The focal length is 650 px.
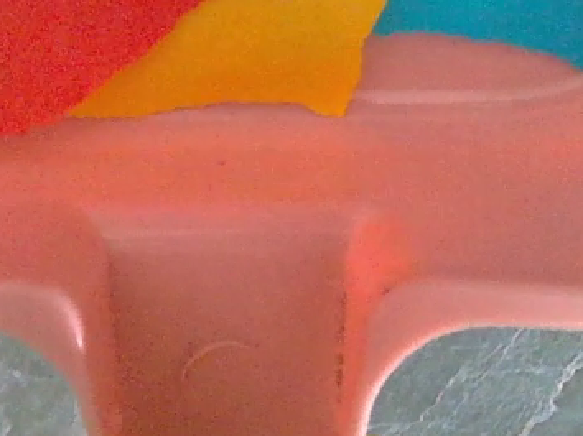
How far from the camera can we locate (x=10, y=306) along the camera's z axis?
0.178ft

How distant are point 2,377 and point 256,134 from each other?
70 millimetres

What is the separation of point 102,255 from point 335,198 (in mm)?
25

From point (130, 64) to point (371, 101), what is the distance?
0.03m

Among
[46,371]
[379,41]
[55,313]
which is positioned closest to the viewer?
[55,313]

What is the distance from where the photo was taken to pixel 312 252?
0.220ft

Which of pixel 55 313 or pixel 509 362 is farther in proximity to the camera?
pixel 509 362

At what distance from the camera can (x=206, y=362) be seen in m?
0.07

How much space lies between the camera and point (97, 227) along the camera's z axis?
0.06m

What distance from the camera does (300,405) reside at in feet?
0.24

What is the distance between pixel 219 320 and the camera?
0.227 ft

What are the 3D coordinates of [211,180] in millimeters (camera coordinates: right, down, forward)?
(-9, -4, 70)

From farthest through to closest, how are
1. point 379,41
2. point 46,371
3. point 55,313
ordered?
point 46,371, point 379,41, point 55,313

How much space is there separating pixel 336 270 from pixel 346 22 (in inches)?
1.08

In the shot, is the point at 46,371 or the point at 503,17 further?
the point at 46,371

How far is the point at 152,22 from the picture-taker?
68 millimetres

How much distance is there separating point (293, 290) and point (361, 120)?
2.3 cm

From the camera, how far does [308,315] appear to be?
0.07 meters

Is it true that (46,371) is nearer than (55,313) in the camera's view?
No

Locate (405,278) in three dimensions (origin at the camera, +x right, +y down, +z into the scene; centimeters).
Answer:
(1.0, 0.5, 5.7)

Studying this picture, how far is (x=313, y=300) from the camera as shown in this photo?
0.07 m

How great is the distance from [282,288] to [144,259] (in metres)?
0.01

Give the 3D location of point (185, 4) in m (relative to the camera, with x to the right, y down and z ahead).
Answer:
(-0.011, -0.023, 0.068)
